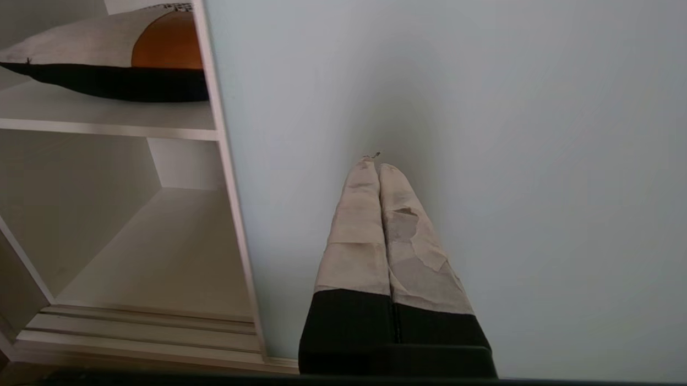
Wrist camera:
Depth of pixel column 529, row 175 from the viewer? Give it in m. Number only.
0.495
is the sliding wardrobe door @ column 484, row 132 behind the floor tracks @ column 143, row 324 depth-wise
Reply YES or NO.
NO.
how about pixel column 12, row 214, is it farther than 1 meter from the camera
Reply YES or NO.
NO.
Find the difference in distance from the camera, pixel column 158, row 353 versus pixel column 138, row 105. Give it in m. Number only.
0.257
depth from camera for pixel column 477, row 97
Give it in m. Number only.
0.439
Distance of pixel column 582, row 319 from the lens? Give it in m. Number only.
0.656
